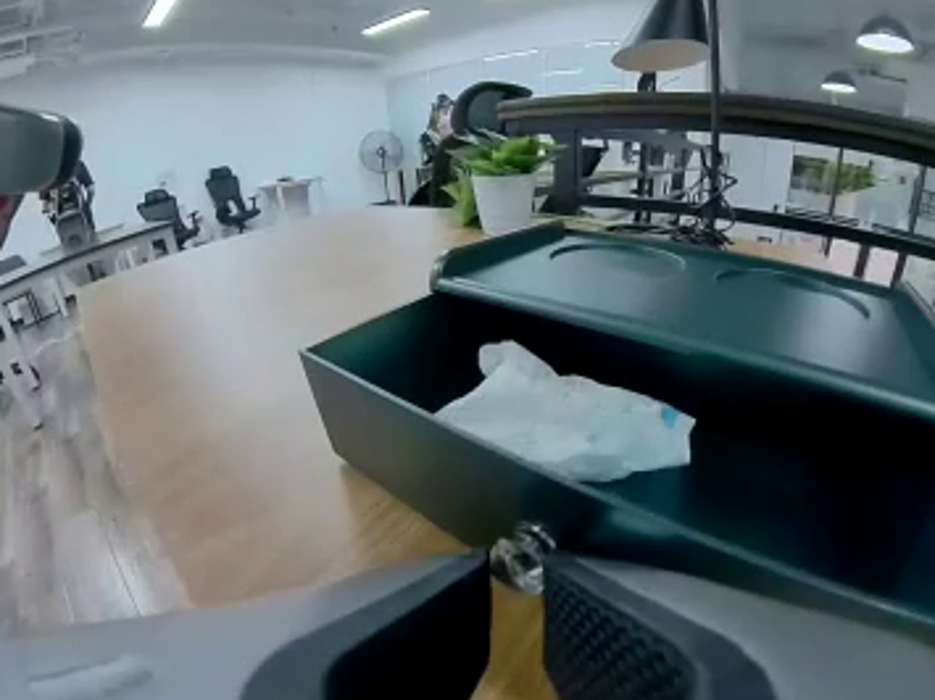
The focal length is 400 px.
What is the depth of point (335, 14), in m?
4.892
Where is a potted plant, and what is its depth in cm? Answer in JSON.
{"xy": [501, 167], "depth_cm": 59.1}
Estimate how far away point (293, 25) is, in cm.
452.0
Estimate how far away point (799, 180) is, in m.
5.152
